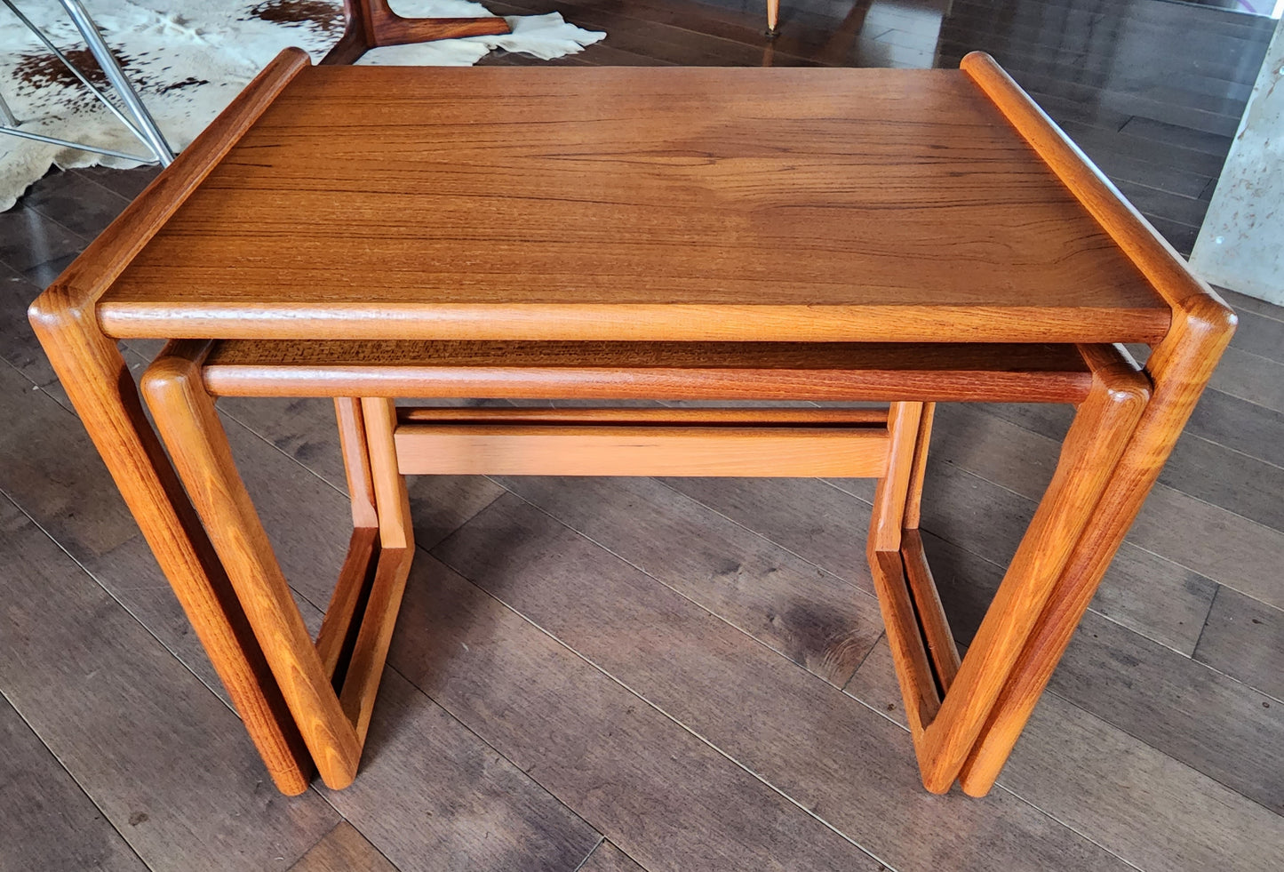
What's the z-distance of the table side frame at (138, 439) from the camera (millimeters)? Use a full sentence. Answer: In this image, the depth of the table side frame at (138, 439) is roughly 631 mm.
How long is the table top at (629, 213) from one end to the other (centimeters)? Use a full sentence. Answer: The estimate for the length of the table top at (629, 213) is 49.5 cm.
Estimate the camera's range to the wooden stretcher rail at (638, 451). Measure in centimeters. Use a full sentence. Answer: The wooden stretcher rail at (638, 451) sits 93.7 cm from the camera.
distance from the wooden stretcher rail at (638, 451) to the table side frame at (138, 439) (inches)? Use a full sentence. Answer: Between the wooden stretcher rail at (638, 451) and the table side frame at (138, 439), the distance is 15.3 in.
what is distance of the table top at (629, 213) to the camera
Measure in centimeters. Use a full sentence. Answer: From where the picture was taken, the table top at (629, 213) is about 68.6 cm away.
